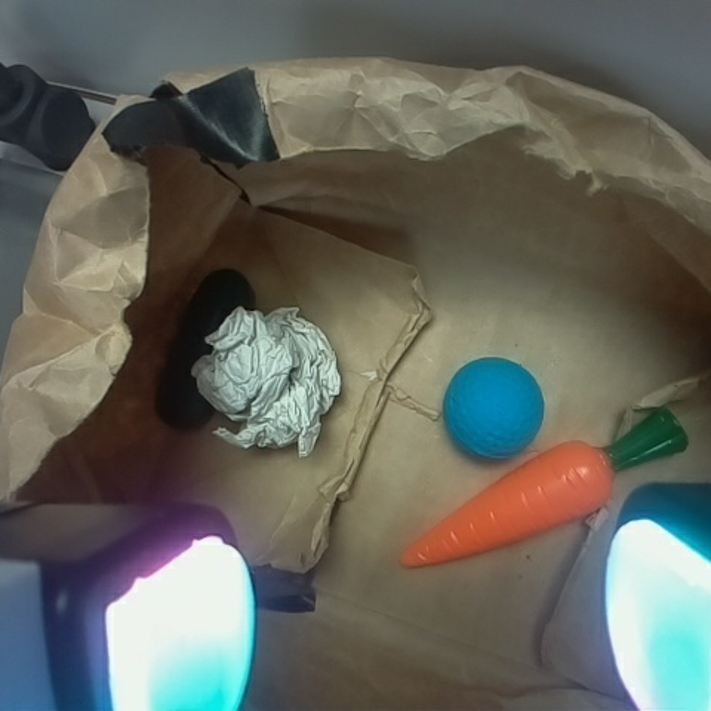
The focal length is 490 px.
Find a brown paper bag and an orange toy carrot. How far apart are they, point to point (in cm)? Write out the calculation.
Brown paper bag: at (571, 162), depth ≈ 12.9 cm
Orange toy carrot: at (517, 502), depth ≈ 19.3 cm
Gap across the image ≈ 10.9 cm
Depth gap = 19.3 − 12.9 = 6.4 cm
Distance = √(gap across the image² + depth gap²) = √(10.9² + 6.4²) = 12.6 cm
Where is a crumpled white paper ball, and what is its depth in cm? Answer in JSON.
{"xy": [267, 378], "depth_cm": 17.7}
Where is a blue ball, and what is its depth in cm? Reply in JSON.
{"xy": [493, 408], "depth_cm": 18.3}
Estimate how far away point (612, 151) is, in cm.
12.8
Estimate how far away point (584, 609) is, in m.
0.199
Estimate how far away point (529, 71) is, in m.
0.122
